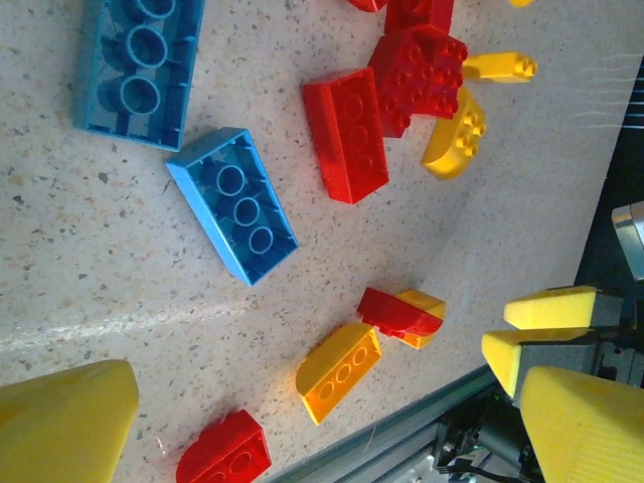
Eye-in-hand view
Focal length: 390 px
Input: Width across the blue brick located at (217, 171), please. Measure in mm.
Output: 34 mm.
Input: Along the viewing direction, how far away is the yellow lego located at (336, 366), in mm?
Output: 244 mm.
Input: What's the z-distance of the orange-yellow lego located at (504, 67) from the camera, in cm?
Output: 26.2 cm.
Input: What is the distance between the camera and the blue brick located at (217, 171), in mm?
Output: 157 mm.
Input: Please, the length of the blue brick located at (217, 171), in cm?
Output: 6.6 cm.
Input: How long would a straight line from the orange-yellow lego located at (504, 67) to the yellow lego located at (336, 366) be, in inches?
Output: 8.9 in.
